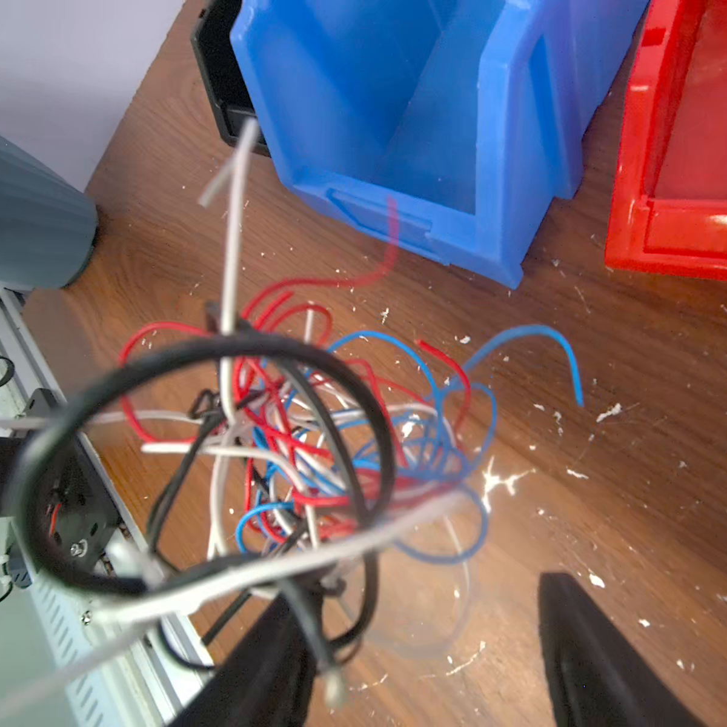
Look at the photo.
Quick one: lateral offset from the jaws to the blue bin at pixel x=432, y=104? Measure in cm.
1.2 centimetres to the right
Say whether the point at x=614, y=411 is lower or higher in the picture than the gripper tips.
higher
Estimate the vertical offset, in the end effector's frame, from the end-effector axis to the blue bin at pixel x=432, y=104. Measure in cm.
11.4 centimetres up
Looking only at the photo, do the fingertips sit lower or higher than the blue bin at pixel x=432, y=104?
lower
